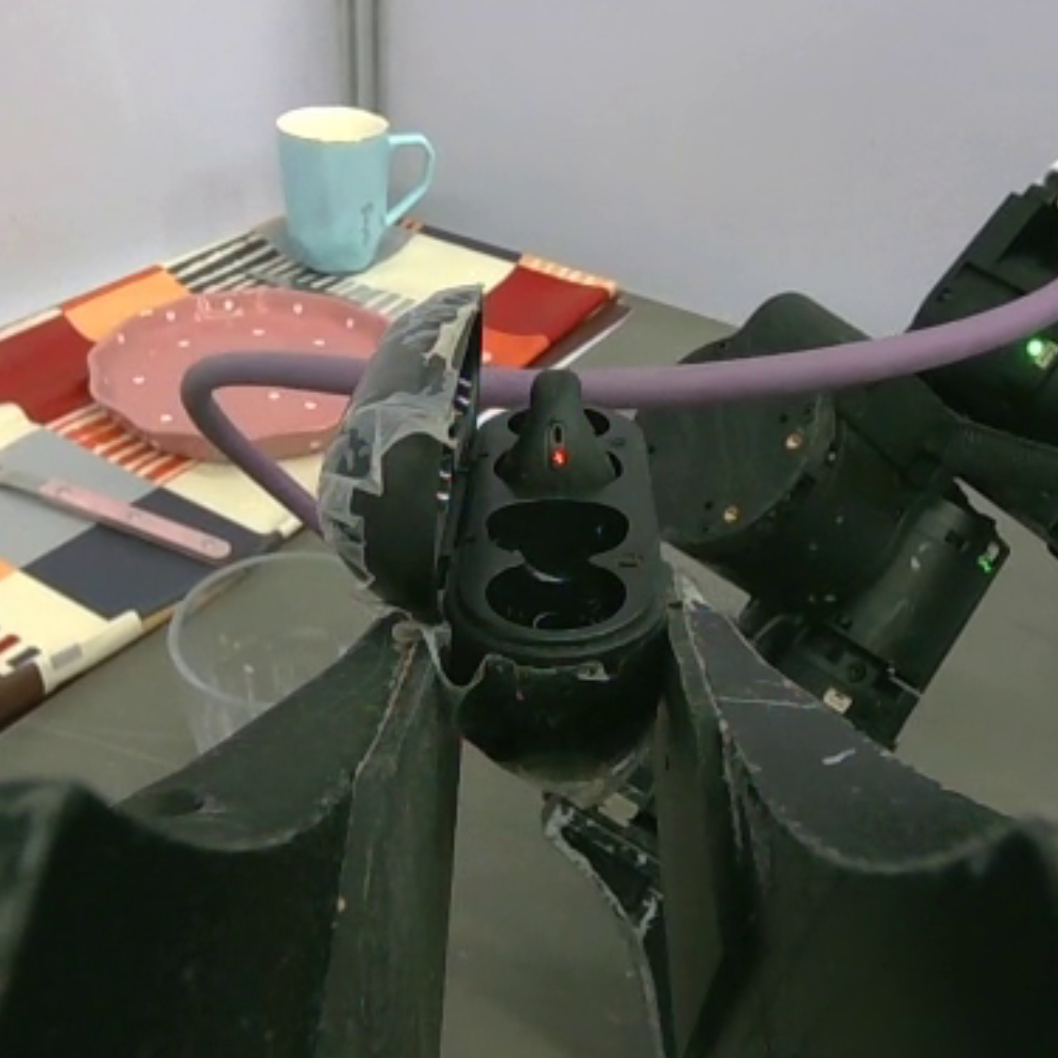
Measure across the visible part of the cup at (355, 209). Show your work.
True size ≈ 12.6 cm
Opposite edges: (355, 108), (355, 272)
Size in pixels = 272 − 108 = 164 px
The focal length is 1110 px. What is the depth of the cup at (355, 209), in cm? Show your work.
Depth = focal length × true size / size in pixels = 1110 × 12.6 / 164 = 85.3 cm
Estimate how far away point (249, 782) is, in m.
0.080
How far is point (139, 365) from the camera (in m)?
0.704
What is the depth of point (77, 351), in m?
0.722
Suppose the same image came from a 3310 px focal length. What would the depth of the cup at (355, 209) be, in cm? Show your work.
Depth = focal length × true size / size in pixels = 3310 × 12.6 / 164 = 254.3 cm
